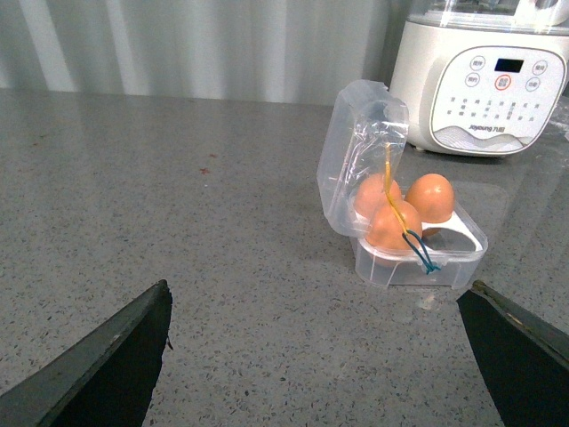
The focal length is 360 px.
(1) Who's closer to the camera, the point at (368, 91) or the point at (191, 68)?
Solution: the point at (368, 91)
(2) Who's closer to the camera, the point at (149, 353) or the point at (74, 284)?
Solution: the point at (149, 353)
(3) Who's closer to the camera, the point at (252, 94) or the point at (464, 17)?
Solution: the point at (464, 17)
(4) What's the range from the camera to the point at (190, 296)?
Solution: ~25.5 centimetres
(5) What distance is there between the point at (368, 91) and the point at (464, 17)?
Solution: ~33.2 centimetres
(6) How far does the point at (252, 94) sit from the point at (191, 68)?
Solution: ~12.8 centimetres
